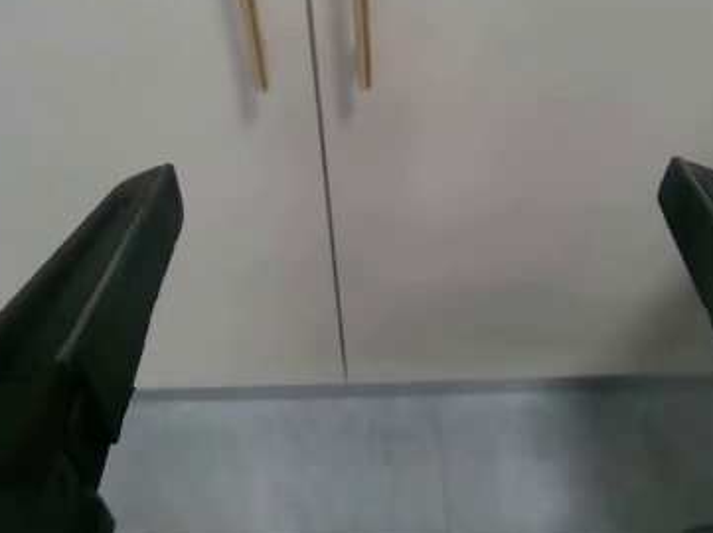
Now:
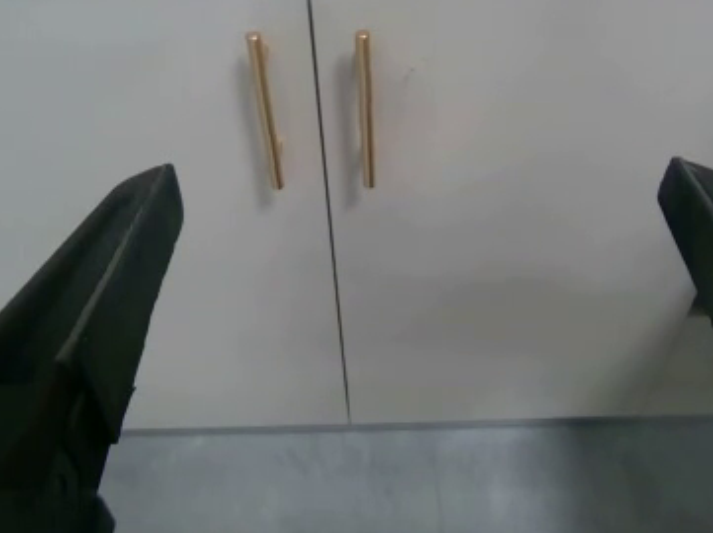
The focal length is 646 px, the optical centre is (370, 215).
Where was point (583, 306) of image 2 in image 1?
[601, 244]
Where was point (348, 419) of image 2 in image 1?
[345, 379]
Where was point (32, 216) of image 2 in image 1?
out of view
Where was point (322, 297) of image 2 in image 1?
[315, 232]
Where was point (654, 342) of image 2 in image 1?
[678, 287]
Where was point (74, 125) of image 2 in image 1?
[33, 17]
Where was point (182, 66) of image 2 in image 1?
out of view
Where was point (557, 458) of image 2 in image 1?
[571, 425]
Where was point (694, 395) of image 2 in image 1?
out of view
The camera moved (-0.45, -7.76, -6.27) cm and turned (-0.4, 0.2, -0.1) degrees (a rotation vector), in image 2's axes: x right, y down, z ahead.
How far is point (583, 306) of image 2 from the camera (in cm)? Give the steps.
Same point in image 1: (601, 244)
Lens distortion: small
With the camera's turn undone = (601, 244) rotated by (0.4, -0.2, 0.1) degrees = (598, 240)
Parallax in y = 240 - 306 = -66 px
Pixels from centre = 240 - 215 = 25 px
Depth = (focal length * move down - pixels from centre * move ahead) / parallax = (646 * (-7.76) - 25 * (-6.27)) / (-66) = (-5012.96 - (-156.75)) / (-66) = -4856.21 / (-66) = 73.6 cm
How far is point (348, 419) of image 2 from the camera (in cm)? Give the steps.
Same point in image 1: (345, 379)
Lens distortion: small
With the camera's turn undone = (345, 379) rotated by (0.4, -0.2, 0.1) degrees = (343, 374)
Parallax in y = 374 - 419 = -45 px
Pixels from centre = 374 - 215 = 159 px
Depth = (focal length * move down - pixels from centre * move ahead) / parallax = (646 * (-7.76) - 159 * (-6.27)) / (-45) = (-5012.96 - (-996.93)) / (-45) = -4016.03 / (-45) = 89.2 cm
